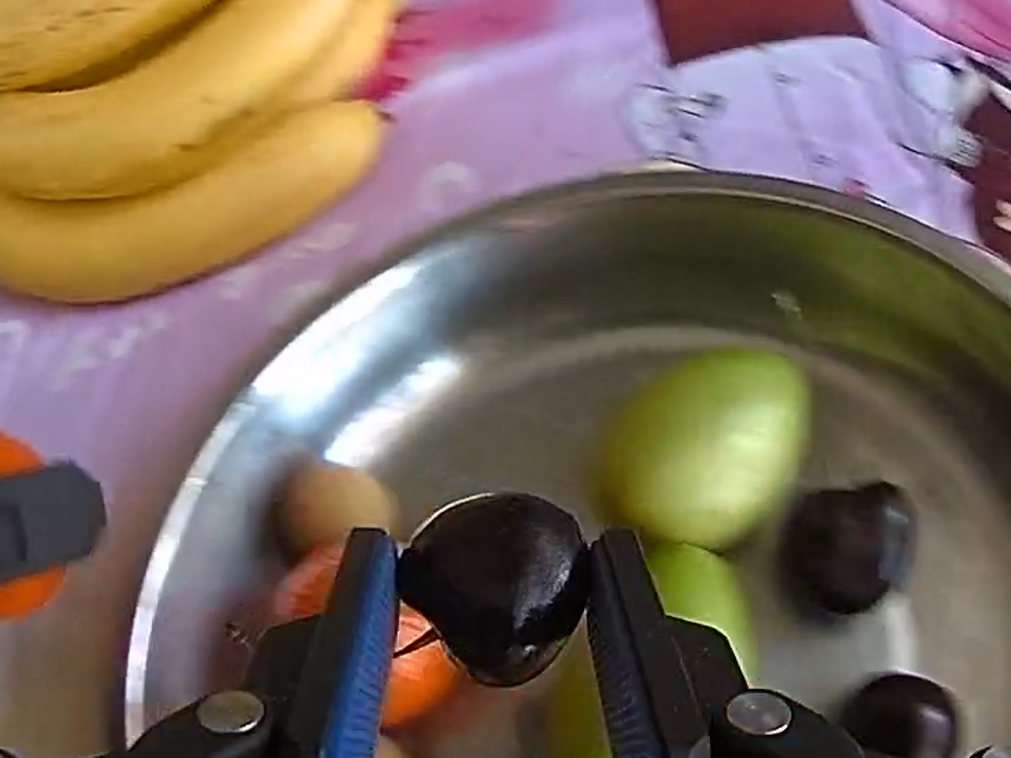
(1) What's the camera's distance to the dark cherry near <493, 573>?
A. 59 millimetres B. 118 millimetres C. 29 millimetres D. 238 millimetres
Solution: B
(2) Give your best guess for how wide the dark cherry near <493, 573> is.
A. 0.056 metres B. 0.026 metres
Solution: B
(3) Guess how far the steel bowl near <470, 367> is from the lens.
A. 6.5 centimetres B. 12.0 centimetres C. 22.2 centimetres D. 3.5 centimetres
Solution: C
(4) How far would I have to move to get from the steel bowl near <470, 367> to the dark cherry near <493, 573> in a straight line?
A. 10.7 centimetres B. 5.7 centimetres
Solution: A
